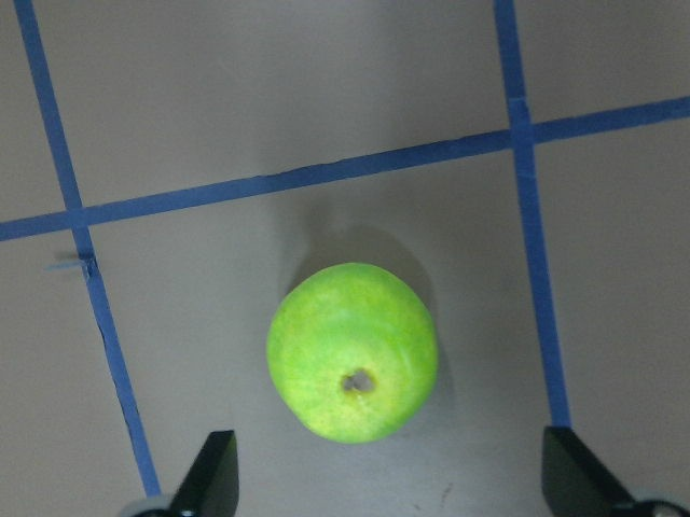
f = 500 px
Where is the apple at (353, 352) relative to my fingertips, in my own frame (inches)? Roughly is fine.
-> 0 inches left, 1 inch up, 2 inches forward
